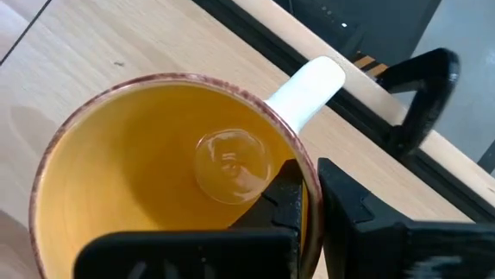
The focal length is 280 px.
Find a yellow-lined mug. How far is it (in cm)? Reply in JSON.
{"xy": [123, 180], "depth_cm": 11.9}
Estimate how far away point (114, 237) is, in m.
0.035
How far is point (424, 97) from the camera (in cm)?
20.6
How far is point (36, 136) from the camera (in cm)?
19.1
